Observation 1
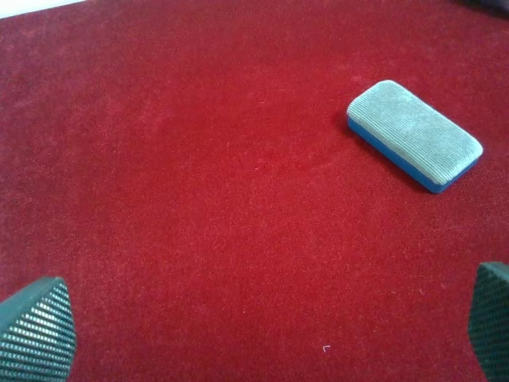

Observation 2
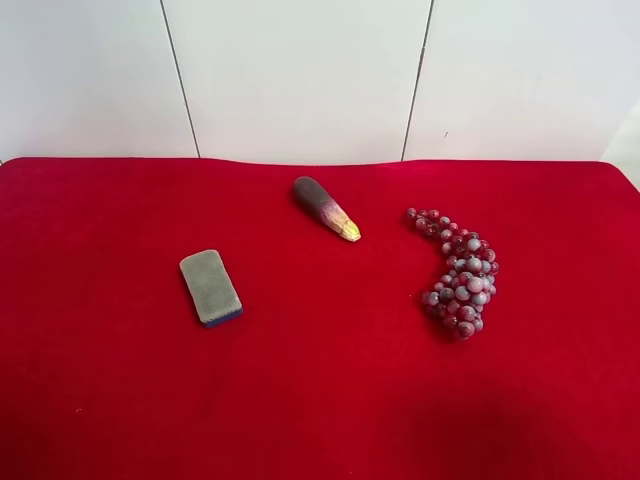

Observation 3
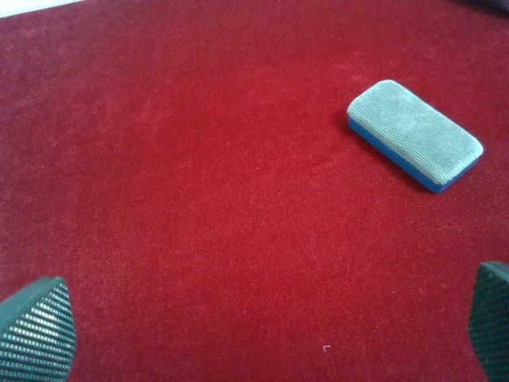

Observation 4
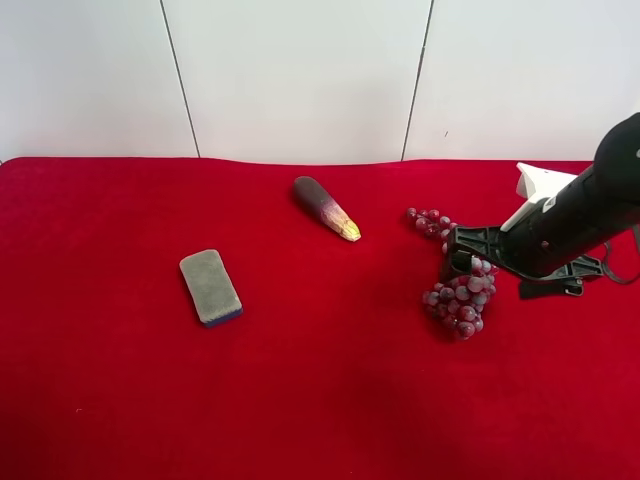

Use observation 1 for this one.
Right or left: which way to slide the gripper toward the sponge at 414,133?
Right.
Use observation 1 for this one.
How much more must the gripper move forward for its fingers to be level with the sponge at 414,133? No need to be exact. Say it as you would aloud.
Twelve inches.
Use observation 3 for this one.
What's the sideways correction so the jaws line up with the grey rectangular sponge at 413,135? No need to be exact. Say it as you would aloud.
Five inches to the right.
